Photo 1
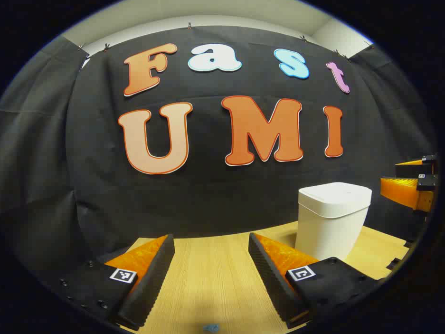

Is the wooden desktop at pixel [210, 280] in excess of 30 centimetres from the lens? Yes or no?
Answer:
yes
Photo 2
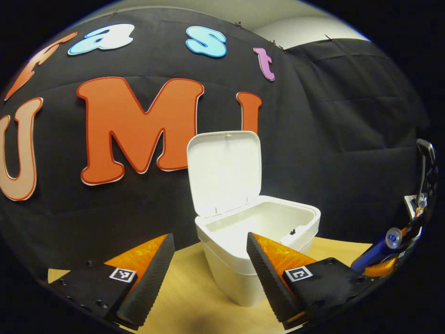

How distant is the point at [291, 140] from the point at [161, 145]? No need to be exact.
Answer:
approx 65 centimetres
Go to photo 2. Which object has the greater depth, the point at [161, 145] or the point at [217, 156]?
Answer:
The point at [161, 145] is deeper.
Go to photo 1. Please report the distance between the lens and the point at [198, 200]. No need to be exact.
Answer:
70 centimetres.
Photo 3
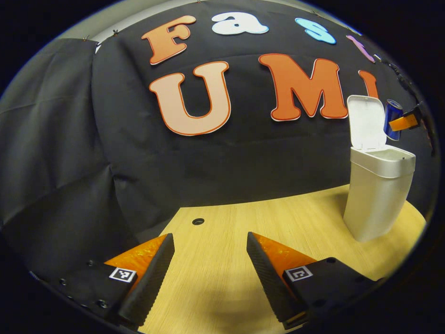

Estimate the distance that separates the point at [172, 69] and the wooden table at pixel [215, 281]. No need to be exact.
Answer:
Approximately 88 centimetres.
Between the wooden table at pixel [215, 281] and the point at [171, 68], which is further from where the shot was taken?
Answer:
I think the point at [171, 68].
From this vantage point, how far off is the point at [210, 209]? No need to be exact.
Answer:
Somewhere near 76 centimetres.
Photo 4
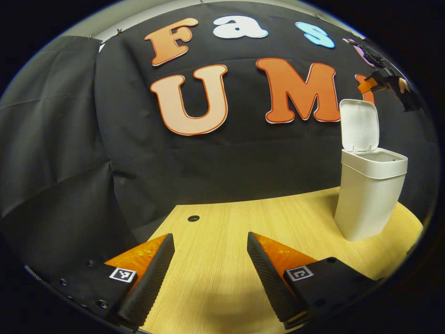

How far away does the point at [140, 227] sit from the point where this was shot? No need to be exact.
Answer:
Approximately 66 centimetres.
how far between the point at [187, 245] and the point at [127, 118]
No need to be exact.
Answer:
My estimate is 66 centimetres.
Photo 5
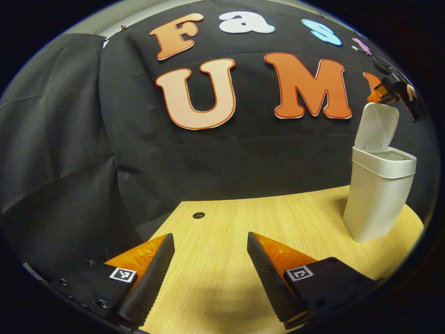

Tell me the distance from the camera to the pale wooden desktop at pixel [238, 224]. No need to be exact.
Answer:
I'd estimate 59 centimetres.
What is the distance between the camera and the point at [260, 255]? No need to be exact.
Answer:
Somewhere near 10 centimetres.
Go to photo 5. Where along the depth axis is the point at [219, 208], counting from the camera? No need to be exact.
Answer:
About 72 centimetres.
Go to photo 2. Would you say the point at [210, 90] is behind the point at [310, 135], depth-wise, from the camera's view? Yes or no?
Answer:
no
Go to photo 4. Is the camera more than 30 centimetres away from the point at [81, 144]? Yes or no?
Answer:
yes
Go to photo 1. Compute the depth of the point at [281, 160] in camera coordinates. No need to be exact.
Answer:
67 centimetres.
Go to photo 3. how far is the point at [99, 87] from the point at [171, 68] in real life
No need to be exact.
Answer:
Estimated: 33 centimetres.
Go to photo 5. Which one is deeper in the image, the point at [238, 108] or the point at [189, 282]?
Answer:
The point at [238, 108] is farther.
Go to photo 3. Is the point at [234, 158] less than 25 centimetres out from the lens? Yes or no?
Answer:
no
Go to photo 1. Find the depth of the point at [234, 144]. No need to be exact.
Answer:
Looks like 66 centimetres.
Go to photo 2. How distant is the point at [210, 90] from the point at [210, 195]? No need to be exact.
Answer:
Best guess: 42 centimetres.
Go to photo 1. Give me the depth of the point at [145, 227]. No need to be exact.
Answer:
The depth is 67 centimetres.
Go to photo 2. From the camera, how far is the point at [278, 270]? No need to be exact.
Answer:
Somewhere near 7 centimetres.
